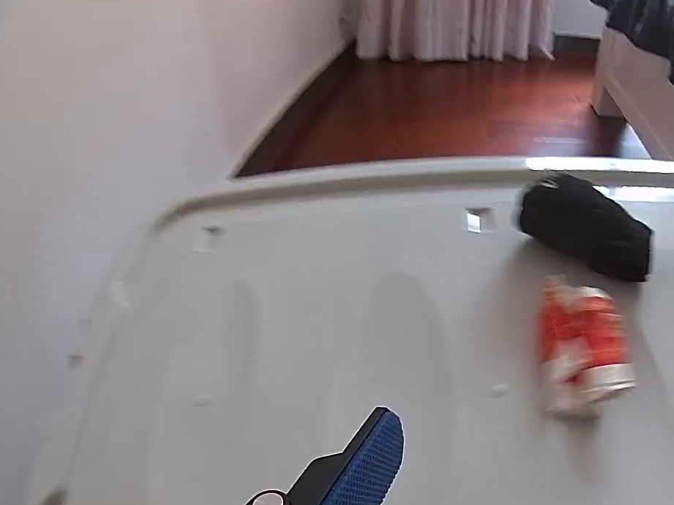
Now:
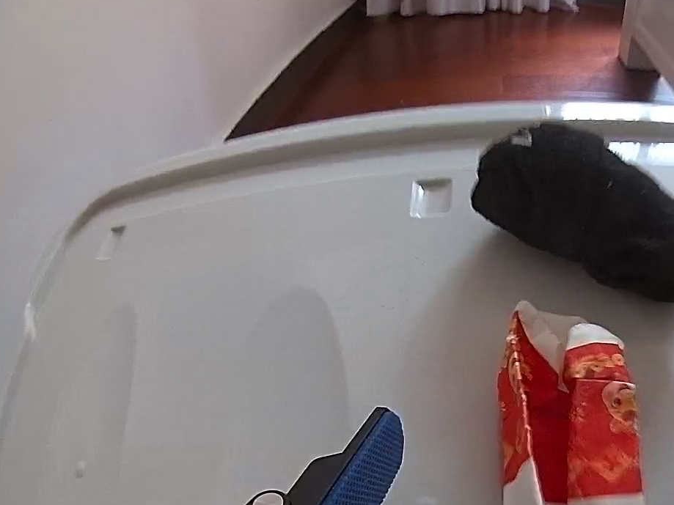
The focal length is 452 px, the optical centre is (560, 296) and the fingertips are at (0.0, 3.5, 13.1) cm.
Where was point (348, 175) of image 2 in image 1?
[416, 203]
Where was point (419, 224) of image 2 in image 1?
[475, 237]
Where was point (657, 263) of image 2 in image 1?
[626, 255]
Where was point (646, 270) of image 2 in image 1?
[620, 260]
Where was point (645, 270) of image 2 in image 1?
[619, 259]
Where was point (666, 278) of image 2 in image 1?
[631, 265]
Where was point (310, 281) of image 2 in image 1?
[405, 269]
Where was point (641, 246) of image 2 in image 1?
[618, 246]
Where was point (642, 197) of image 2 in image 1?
[616, 219]
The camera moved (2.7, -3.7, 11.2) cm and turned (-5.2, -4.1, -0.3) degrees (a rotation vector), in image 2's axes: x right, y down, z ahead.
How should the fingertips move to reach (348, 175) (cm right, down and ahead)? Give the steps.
Same point in image 1: (416, 203)
Lens distortion: too large to triangulate
Depth ≈ 21.6 cm
Right of the camera ≈ -11.3 cm
Down from the camera ≈ -6.5 cm
From the fingertips = (right, down, depth) - fingertips = (-11.3, -6.5, 21.6) - (0.0, 3.5, 13.1) = (-11.3, -10.0, 8.5) cm
Between the fingers? no
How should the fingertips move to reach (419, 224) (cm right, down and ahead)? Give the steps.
Same point in image 1: (475, 237)
Lens distortion: small
Corrected for the turn = (475, 237) rotated by (5.2, 4.1, 0.3) degrees = (507, 195)
Parallax in x = 507 - 419 = 88 px
Pixels from centre = 507 - 560 = -53 px
Depth = (focal length * move right - pixels from centre * move ahead) / parallax = (452 * 2.7 - (-53) * 11.2) / 88 = (1220.4 - (-593.6)) / 88 = 1814 / 88 = 20.6 cm
Right of the camera ≈ -6.7 cm
Down from the camera ≈ -3.4 cm
From the fingertips = (right, down, depth) - fingertips = (-6.7, -3.4, 20.6) - (0.0, 3.5, 13.1) = (-6.7, -6.9, 7.5) cm
Between the fingers? no
